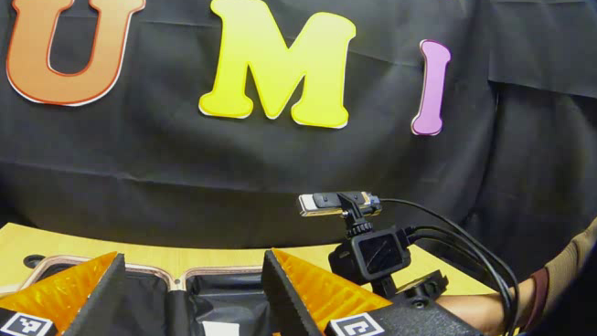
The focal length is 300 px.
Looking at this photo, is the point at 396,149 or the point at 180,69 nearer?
the point at 180,69

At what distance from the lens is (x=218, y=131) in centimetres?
53.3

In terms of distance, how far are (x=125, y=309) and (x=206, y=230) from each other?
29.3 centimetres

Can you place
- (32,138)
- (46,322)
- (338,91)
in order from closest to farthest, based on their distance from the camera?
(46,322)
(32,138)
(338,91)

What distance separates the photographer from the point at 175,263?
50.7 centimetres

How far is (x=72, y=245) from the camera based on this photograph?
42.4cm

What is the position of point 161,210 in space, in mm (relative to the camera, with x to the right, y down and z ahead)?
(-266, 104, 527)

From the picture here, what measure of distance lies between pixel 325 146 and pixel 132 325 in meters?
0.526

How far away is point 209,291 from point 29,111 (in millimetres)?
520

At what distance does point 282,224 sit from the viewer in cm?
65.6

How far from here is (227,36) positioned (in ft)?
1.623

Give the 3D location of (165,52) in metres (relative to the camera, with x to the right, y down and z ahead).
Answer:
(-0.239, -0.246, 0.456)

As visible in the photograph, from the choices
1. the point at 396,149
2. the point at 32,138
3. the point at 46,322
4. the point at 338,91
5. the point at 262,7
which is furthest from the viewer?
the point at 396,149

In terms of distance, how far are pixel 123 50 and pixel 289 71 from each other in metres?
0.334

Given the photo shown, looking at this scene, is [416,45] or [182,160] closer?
[182,160]

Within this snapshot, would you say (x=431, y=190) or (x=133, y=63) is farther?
(x=431, y=190)

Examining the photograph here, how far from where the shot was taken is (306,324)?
9.0 cm

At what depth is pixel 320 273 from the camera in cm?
13.2

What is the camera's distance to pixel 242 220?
1.998ft

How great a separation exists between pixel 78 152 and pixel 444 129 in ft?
3.117

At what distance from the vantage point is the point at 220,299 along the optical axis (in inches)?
17.38

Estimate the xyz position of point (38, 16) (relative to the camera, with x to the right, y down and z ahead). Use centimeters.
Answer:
(-48.8, -33.7, 31.8)

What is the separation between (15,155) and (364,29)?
85.0cm
